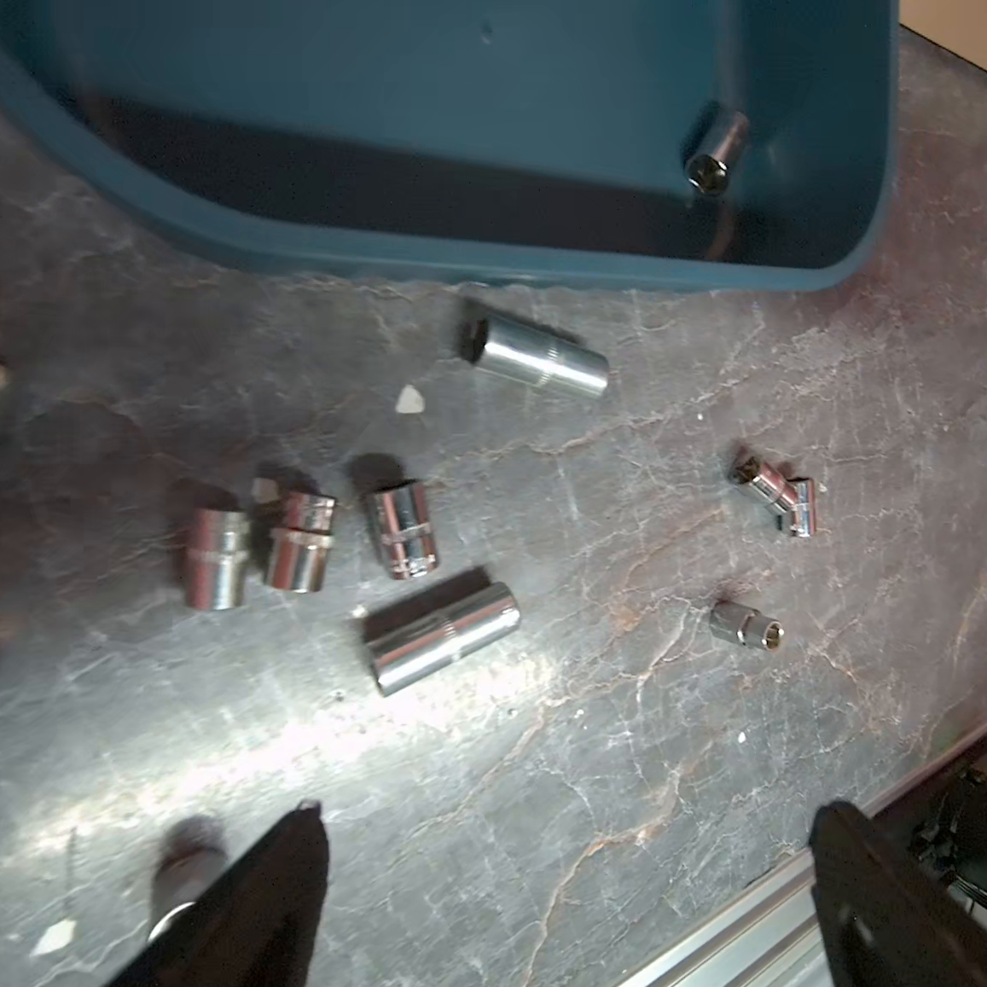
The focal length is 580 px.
Operator: Which way across the photo must the fat chrome socket at (304, 538) be dragged so that it reaches the small chrome socket at (742, 624)? Answer right or left. Format: JSON
Robot: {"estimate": "right"}
Operator: In the direction the gripper is pointing, would moving 10 cm take the fingertips beyond the fat chrome socket at (304, 538)? Format: JSON
Robot: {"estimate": true}
Operator: To reach where the fat chrome socket at (304, 538) sits, must the small chrome socket at (742, 624) move closer to the camera or farther from the camera? Format: JSON
Robot: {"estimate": "closer"}
